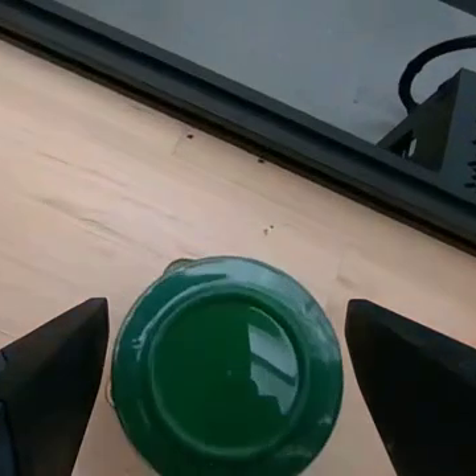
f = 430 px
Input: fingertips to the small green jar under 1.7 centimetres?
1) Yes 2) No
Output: 2) No
